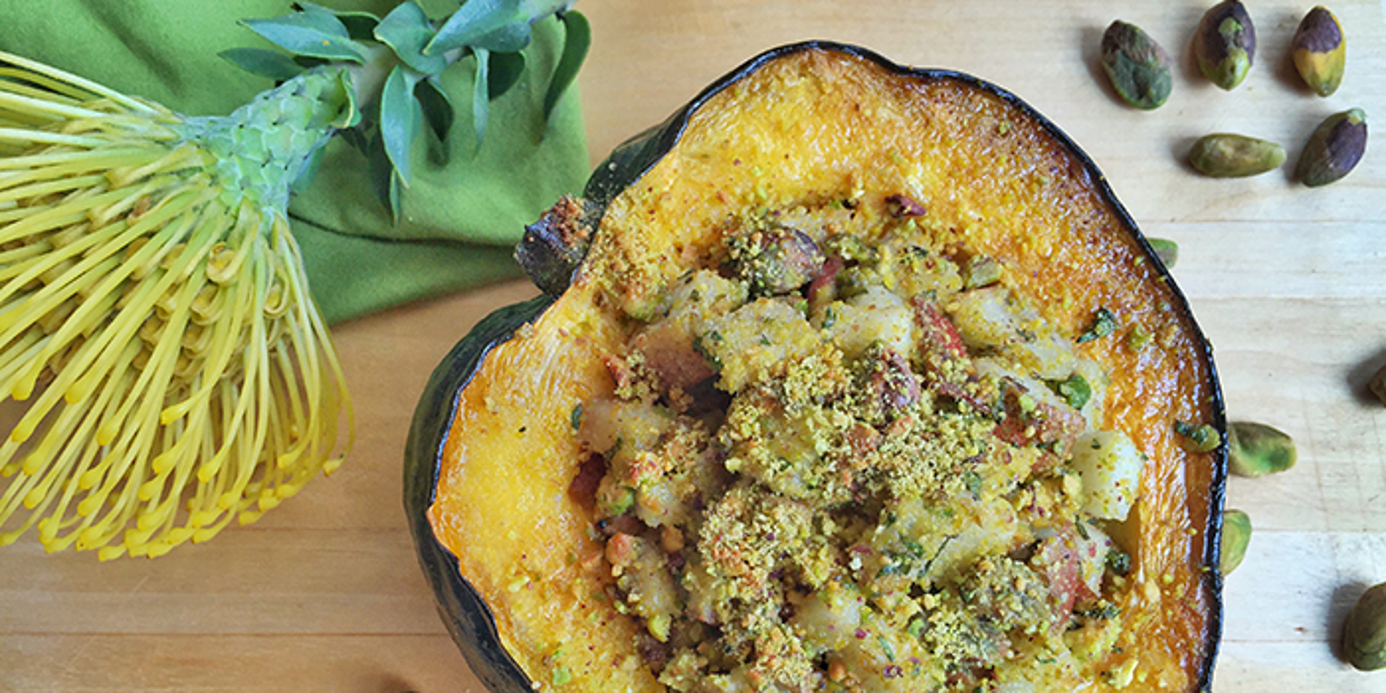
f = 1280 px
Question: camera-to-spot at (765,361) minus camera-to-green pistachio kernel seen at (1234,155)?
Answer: -5.7cm.

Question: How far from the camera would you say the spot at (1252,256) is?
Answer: 21.8cm.

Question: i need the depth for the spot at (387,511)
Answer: 21.0cm.

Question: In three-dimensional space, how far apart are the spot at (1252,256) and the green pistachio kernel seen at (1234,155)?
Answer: 1.8cm.

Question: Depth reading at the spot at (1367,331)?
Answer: 21.7cm.

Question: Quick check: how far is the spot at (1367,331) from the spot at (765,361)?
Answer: 12.2cm.

